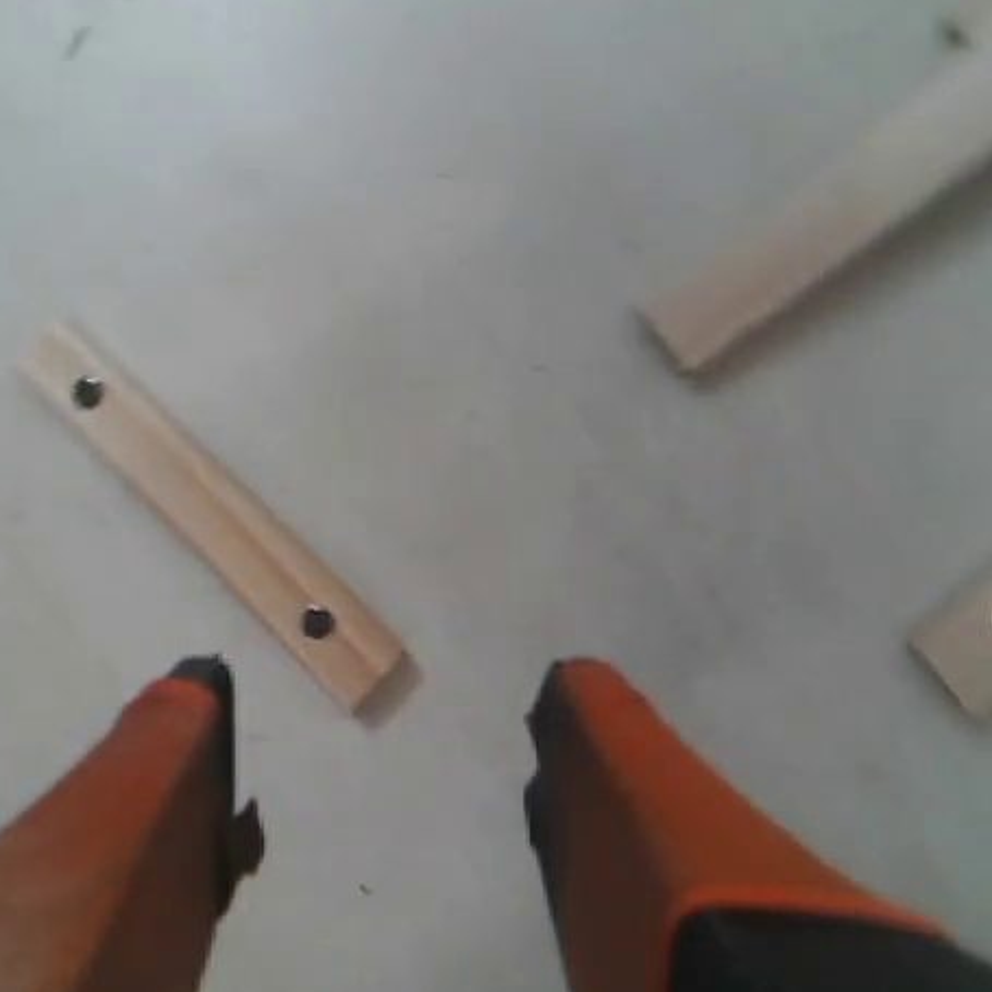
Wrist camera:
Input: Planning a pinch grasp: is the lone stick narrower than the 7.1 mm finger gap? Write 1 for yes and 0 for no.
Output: 0
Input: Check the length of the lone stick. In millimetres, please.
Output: around 117 mm
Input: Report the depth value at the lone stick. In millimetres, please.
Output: 242 mm or so.
